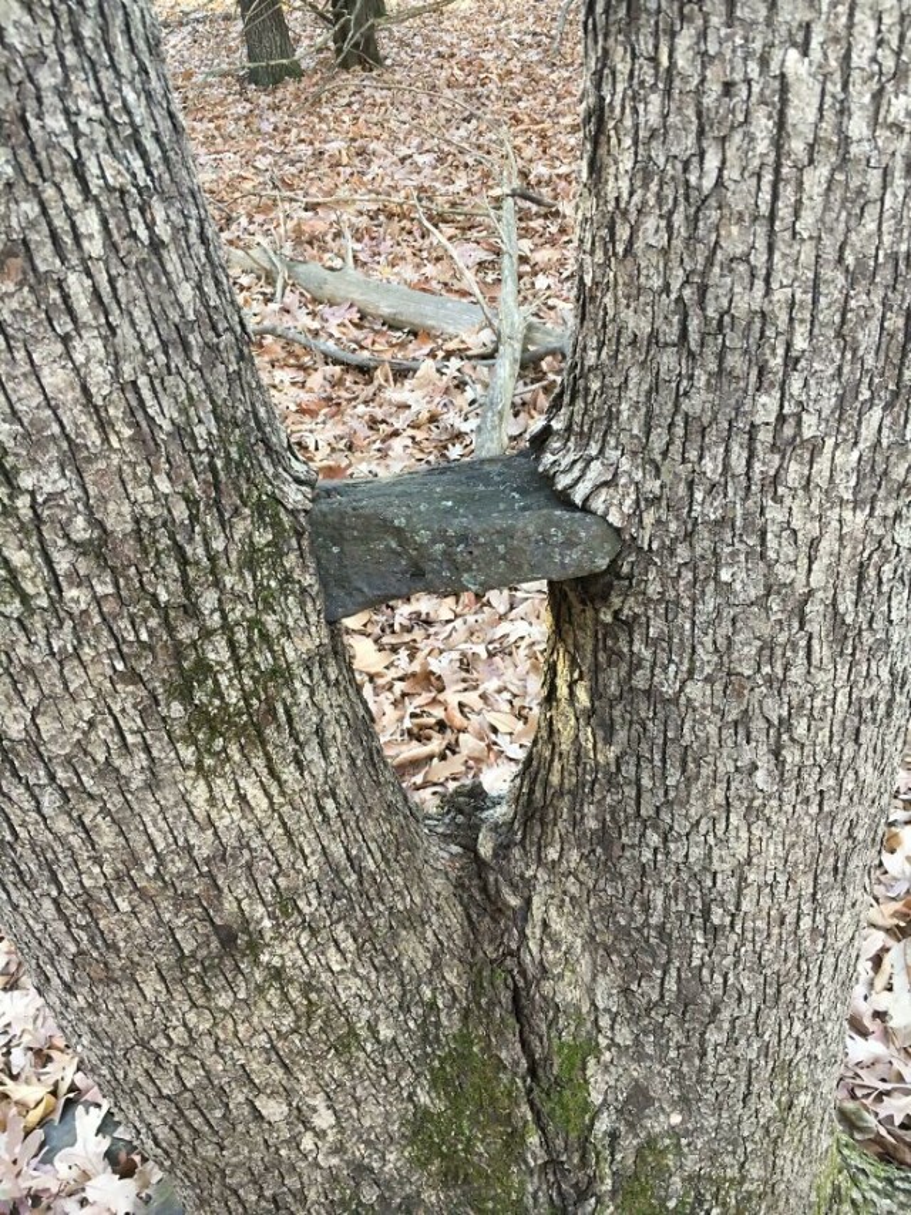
The camera is separated from the dead stick @ 506,338 by 3.6 m.
Straight-line distance, the point at 676,235 to the dead stick @ 506,338: 2.0 m.
The camera depth at the point at 484,993 is 2.1 m.
Depth comparison of the point at 676,235 and the point at 765,933: the farther is the point at 765,933.
Measured point to point, the point at 765,933 and the point at 221,1010 are 0.7 m apart.
The distance from the camera to the point at 221,1010 is 1.8 m.
